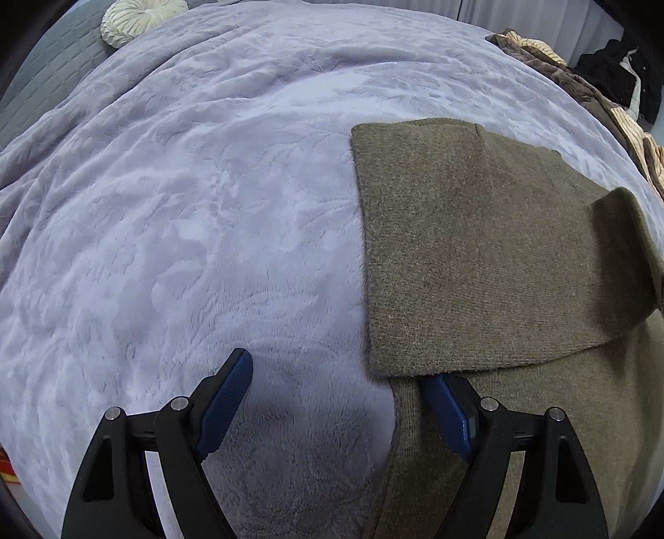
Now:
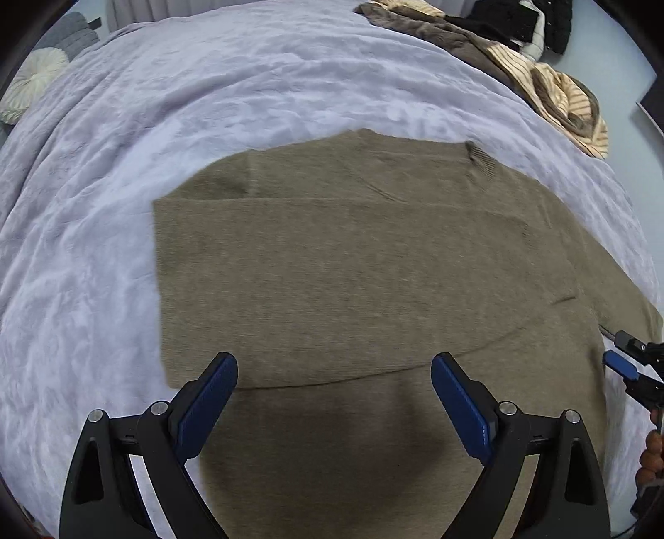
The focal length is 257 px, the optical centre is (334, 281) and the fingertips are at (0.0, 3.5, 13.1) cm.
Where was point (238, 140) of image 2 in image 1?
[449, 111]
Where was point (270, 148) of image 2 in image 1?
[489, 131]
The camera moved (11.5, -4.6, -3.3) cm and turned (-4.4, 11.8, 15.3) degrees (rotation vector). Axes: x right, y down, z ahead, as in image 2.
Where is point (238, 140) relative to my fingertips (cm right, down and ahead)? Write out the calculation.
In image 1: (449, 111)
Lens distortion: too large to triangulate
Estimated depth ≈ 21.0 cm
Right of the camera ≈ -9.3 cm
Down from the camera ≈ -13.7 cm
Offset = (right, down, depth) - fingertips = (-9.3, -13.7, 21.0) - (0.0, 3.5, 13.1) = (-9.3, -17.2, 7.9) cm
Between the fingers? no
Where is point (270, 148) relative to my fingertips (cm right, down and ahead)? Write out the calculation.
In image 1: (489, 131)
Lens distortion: too large to triangulate
Estimated depth ≈ 19.9 cm
Right of the camera ≈ -5.6 cm
Down from the camera ≈ -11.7 cm
Offset = (right, down, depth) - fingertips = (-5.6, -11.7, 19.9) - (0.0, 3.5, 13.1) = (-5.6, -15.2, 6.8) cm
Between the fingers? no
